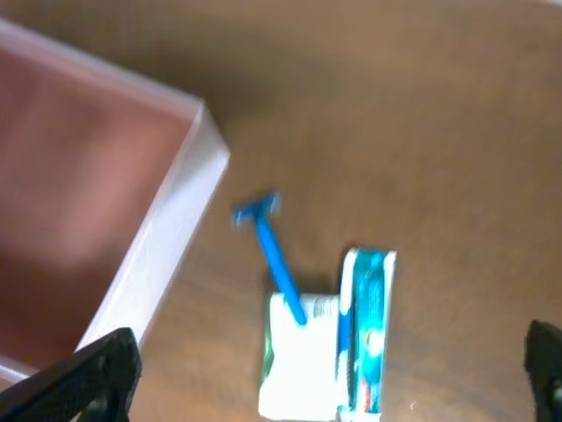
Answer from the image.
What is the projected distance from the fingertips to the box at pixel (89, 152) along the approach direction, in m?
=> 0.251
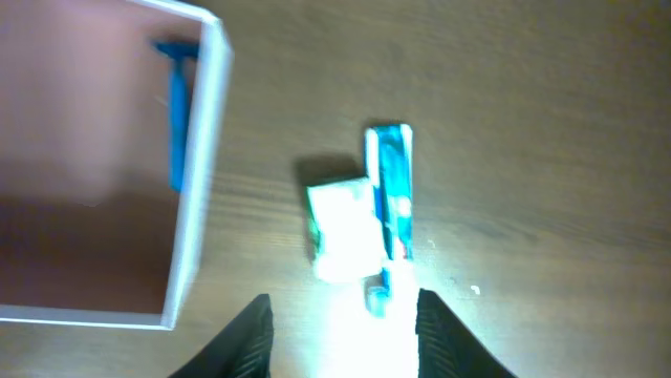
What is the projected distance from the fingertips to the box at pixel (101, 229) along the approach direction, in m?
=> 0.164
